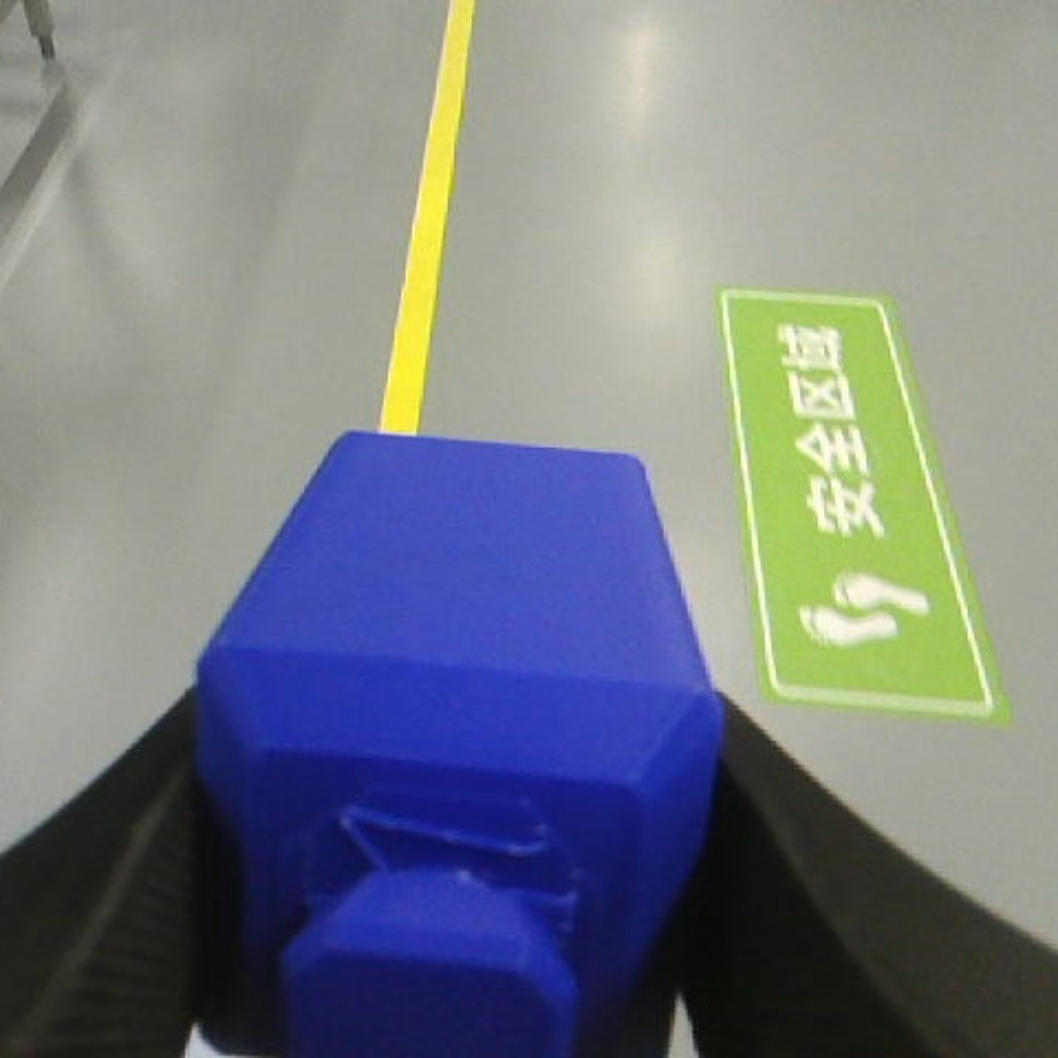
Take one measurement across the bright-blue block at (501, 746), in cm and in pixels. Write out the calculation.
True span ≈ 4.7 cm
Endpoints: (199, 746), (717, 746)
Apparent span = 717 - 199 = 518 px
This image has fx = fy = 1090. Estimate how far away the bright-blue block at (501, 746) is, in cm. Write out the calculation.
Depth = focal length * true span / apparent span = 1090 * 4.7 / 518 = 9.9 cm
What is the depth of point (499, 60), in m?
2.340
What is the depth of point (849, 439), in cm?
163.0
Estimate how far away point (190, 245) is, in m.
1.863
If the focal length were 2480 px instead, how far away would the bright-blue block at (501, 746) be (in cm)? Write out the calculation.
Depth = focal length * true span / apparent span = 2480 * 4.7 / 518 = 22.5 cm
